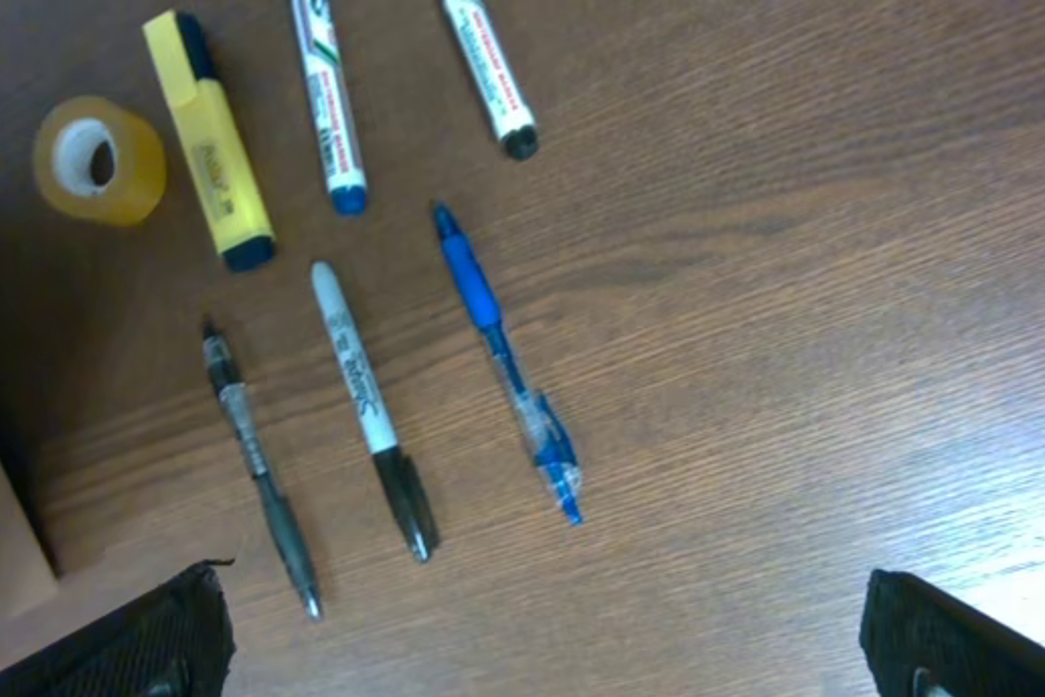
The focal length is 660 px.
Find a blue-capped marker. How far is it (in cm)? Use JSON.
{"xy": [539, 422], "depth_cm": 26.9}
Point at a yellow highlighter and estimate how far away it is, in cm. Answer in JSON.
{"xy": [219, 165], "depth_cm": 28.7}
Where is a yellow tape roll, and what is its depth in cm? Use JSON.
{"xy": [98, 152], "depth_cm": 31.0}
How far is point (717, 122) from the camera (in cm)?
26.1
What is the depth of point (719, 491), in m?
0.264
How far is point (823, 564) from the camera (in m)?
0.257
